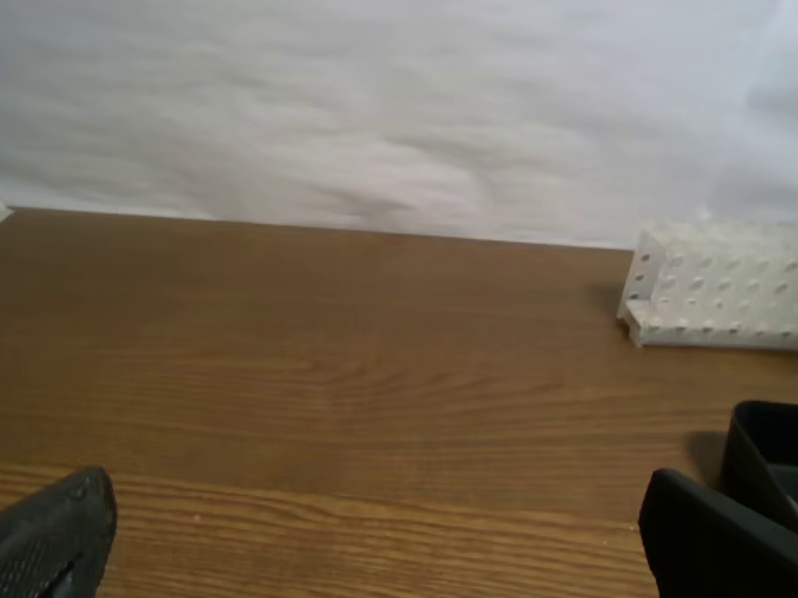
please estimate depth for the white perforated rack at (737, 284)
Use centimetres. 42 cm.
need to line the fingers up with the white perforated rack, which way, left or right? Right.
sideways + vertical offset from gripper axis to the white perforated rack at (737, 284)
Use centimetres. 27 cm to the right and 10 cm down.
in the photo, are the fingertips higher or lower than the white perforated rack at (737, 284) Lower.
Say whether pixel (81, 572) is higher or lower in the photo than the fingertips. Lower.
